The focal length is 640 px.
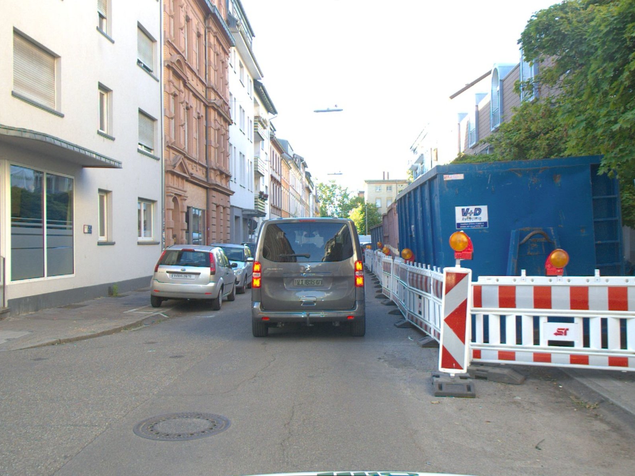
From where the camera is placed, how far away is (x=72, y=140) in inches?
631

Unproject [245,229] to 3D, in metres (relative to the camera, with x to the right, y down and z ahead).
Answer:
(-4.65, -0.53, 41.72)

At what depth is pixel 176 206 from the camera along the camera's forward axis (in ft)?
84.8

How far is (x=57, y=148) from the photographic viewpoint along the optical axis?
13.7 m

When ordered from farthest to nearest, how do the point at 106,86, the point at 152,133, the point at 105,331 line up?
the point at 152,133 > the point at 106,86 > the point at 105,331

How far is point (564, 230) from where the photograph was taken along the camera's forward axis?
8797 millimetres

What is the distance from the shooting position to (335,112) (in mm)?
29819

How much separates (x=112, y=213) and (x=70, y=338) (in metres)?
8.88

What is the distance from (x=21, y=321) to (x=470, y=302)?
927 cm

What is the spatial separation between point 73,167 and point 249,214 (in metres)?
25.8

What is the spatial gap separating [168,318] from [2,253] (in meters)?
3.47

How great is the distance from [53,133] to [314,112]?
53.3 feet

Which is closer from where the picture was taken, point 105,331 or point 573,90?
point 573,90

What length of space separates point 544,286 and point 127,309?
9.95 metres

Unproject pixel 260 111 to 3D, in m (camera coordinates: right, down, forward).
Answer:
(-4.59, -9.75, 51.89)

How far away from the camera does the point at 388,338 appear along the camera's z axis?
10178 millimetres

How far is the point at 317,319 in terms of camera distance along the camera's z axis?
9591 millimetres

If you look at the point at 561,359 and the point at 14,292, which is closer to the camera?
the point at 561,359

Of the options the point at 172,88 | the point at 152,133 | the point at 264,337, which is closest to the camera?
the point at 264,337

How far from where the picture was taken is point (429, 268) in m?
10.4

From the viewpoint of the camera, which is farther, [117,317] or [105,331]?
[117,317]

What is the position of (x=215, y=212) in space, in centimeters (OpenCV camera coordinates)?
(-502, -119, 3168)

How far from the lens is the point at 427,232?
35.3 ft
